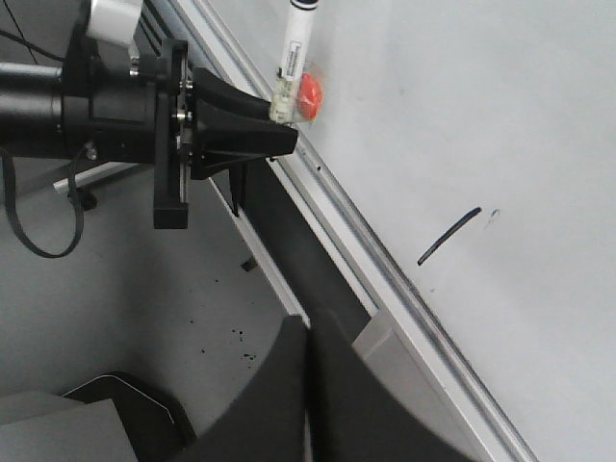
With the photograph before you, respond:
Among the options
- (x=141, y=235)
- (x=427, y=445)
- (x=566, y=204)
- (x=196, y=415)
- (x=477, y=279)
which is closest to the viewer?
(x=427, y=445)

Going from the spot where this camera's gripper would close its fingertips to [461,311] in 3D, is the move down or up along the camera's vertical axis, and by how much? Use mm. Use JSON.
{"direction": "down", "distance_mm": 24}

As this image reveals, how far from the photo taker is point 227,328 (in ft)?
3.786

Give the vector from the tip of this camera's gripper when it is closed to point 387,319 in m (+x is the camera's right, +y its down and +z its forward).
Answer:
(0.063, 0.051, 0.279)

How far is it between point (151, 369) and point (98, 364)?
0.116 metres

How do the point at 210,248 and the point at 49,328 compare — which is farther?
the point at 210,248

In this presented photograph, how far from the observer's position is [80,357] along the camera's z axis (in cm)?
107.0

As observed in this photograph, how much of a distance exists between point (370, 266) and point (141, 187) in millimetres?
1064

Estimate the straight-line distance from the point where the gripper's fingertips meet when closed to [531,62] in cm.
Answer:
13.7

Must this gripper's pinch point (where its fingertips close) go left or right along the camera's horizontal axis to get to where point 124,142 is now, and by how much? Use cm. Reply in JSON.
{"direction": "left", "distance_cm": 11.1}

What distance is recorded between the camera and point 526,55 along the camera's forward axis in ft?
0.587

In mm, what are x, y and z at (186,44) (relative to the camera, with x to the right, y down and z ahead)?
(-88, -124, 332)

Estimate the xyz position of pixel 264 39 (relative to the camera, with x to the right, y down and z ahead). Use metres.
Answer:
(-0.038, -0.145, 0.378)

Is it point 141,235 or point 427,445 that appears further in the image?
point 141,235

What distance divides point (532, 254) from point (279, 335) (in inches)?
6.45

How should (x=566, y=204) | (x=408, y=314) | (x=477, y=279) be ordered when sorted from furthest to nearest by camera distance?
(x=408, y=314)
(x=477, y=279)
(x=566, y=204)

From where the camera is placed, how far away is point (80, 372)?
3.451 feet

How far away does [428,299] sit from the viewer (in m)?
0.324

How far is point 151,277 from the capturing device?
1.196 metres

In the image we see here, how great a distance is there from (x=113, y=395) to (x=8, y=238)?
1.817ft

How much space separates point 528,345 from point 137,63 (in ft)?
0.873

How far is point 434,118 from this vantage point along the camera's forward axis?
9.34 inches

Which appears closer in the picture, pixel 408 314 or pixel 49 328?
pixel 408 314

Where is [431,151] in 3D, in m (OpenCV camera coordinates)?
(0.064, -0.037, 0.251)

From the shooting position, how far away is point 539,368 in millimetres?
251

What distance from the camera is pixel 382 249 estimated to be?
1.153ft

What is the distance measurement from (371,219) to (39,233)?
1.137 meters
